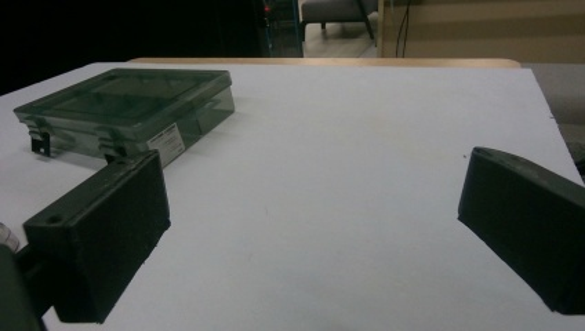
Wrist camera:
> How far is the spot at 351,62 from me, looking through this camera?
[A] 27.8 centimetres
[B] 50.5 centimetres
[B]
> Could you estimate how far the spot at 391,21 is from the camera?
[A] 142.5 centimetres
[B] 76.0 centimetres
[A]
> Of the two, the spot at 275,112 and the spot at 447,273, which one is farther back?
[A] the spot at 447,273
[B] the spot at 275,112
[B]
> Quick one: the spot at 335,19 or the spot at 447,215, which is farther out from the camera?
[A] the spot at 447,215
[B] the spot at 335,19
[B]
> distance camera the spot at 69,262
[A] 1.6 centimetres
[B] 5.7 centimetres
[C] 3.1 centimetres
[B]
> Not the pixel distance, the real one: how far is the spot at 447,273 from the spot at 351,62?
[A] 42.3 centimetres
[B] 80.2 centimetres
[A]
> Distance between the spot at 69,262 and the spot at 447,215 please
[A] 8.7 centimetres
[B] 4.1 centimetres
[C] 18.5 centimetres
[C]
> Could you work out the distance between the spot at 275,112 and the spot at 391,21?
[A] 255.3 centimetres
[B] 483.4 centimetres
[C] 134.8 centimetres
[C]
